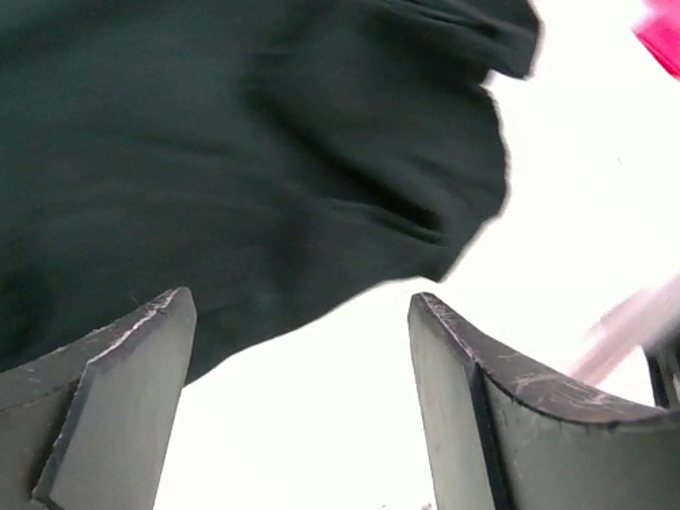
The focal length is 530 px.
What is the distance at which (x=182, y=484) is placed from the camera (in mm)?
223

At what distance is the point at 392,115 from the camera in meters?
0.263

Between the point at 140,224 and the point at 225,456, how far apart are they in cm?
10.7

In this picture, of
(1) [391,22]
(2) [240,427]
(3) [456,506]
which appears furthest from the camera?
(1) [391,22]

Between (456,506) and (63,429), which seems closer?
(63,429)

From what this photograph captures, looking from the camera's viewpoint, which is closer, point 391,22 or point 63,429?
point 63,429

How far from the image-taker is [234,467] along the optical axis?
235 millimetres

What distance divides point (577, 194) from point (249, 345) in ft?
0.786

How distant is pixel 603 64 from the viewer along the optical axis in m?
0.355

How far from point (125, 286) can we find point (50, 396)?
0.136 m

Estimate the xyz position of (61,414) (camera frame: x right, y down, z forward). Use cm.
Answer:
(-4.1, 2.3, 7.6)

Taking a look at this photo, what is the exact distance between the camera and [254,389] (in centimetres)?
23.8

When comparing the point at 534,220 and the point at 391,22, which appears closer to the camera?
the point at 391,22

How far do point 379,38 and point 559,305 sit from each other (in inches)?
8.04

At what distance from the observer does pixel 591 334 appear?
36.6 cm

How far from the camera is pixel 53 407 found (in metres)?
0.074

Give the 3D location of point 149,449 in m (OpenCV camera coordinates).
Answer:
(-0.042, 0.043, 0.115)

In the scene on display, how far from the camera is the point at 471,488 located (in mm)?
91

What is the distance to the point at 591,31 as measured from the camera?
0.347m

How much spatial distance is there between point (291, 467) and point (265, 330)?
69mm

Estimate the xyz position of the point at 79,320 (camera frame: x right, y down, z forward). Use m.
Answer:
(-0.098, 0.025, 0.196)

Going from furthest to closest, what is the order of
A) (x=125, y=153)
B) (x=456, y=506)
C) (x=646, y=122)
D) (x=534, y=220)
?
(x=646, y=122), (x=534, y=220), (x=125, y=153), (x=456, y=506)

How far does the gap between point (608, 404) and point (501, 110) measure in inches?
10.47
